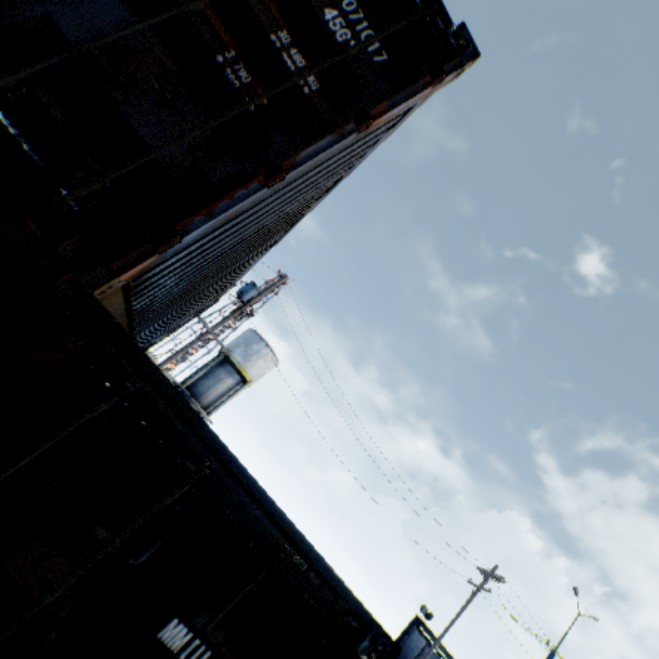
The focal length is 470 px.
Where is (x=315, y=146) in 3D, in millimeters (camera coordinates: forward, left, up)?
(2903, 69, 1062)

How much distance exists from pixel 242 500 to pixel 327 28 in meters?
2.81

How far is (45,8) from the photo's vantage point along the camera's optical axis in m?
2.54

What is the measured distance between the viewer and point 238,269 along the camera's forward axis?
8276mm

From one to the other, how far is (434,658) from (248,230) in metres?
34.5

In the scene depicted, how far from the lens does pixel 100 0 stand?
263cm

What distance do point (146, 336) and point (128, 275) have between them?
260 inches

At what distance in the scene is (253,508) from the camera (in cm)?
246

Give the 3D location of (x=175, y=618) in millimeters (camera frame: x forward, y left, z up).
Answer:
(2265, 732, -1388)

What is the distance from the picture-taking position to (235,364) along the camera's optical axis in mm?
40720

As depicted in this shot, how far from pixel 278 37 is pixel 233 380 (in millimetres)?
39361

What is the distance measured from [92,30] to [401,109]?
177cm

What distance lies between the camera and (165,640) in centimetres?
224

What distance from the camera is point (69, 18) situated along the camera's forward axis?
2567mm

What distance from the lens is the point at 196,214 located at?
2624mm

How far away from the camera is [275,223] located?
543 centimetres

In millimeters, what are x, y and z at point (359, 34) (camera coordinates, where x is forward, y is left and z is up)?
(3152, -208, 1843)
